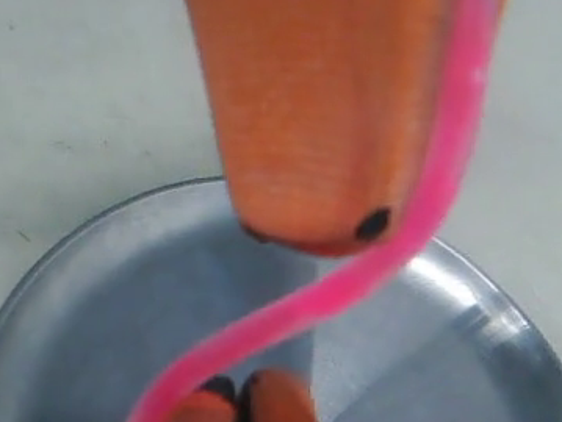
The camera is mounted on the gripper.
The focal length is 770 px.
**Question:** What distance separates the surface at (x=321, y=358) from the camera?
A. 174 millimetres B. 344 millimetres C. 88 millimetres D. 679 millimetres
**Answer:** B

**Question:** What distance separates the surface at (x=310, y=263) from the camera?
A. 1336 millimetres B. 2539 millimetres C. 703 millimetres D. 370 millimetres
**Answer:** D

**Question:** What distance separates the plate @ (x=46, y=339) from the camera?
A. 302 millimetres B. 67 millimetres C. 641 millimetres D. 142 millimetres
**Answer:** A

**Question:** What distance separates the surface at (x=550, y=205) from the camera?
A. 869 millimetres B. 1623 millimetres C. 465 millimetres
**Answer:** C

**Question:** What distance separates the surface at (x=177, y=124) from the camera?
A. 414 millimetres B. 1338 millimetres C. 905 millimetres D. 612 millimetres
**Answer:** A

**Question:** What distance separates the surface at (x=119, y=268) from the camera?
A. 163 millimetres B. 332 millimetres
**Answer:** B

